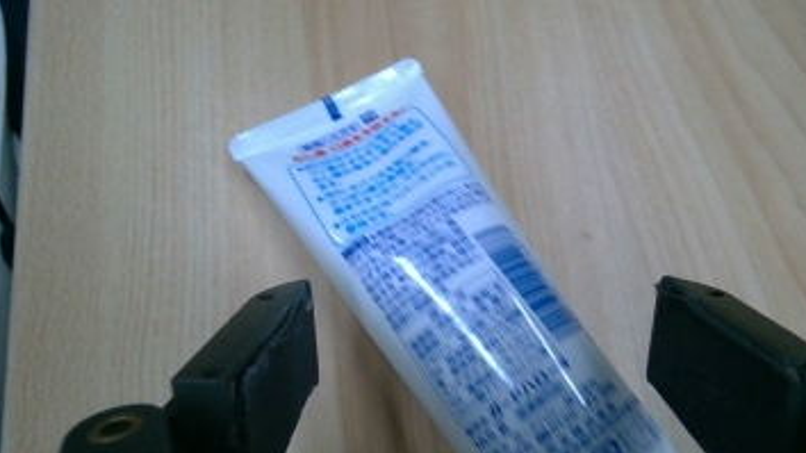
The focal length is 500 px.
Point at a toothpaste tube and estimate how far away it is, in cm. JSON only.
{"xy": [363, 165], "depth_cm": 13.8}
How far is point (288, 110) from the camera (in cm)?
15.3
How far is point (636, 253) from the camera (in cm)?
15.0
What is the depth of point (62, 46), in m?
0.153
